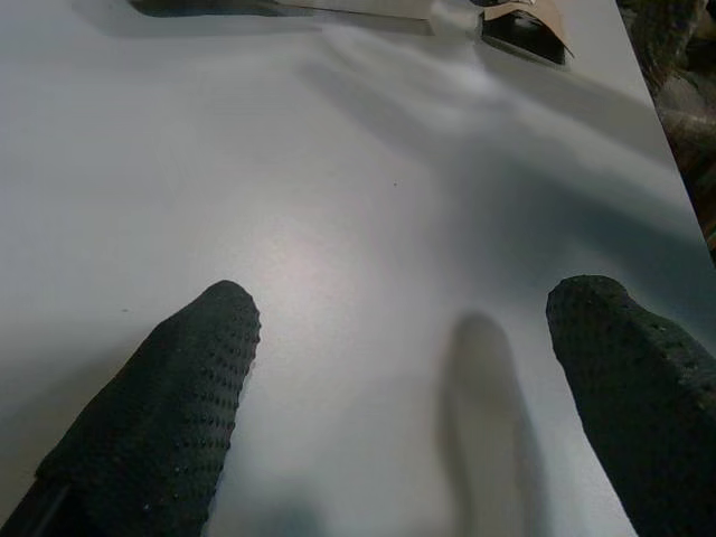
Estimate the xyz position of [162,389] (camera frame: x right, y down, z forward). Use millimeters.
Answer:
(-27, 16, 61)

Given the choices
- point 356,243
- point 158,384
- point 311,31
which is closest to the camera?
point 158,384

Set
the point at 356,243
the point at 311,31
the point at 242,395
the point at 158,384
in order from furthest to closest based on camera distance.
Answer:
the point at 311,31 > the point at 356,243 > the point at 242,395 > the point at 158,384

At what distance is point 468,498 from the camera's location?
9.2cm

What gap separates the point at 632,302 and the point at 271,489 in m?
0.074

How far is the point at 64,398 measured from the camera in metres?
0.086

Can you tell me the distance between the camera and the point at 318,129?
0.159m

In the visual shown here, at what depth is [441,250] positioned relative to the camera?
13.5 centimetres

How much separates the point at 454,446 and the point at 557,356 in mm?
29

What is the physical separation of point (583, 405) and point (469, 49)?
0.632 feet

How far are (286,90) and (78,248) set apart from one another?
0.095 meters

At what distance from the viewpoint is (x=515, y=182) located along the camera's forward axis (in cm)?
16.5

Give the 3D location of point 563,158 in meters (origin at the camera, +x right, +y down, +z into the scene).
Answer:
(0.081, -0.044, 0.181)

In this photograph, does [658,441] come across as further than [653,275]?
No

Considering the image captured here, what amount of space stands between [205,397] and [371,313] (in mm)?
53

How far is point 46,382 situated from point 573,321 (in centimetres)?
10.2

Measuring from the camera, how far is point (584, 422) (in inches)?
3.29

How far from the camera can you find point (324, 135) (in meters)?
0.157

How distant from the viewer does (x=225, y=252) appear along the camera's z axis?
0.386 feet

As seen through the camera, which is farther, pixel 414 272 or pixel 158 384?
pixel 414 272

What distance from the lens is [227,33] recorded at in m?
0.183

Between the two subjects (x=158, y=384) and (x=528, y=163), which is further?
(x=528, y=163)

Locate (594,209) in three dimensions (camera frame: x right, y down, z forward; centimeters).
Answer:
(8.5, -2.1, 16.5)
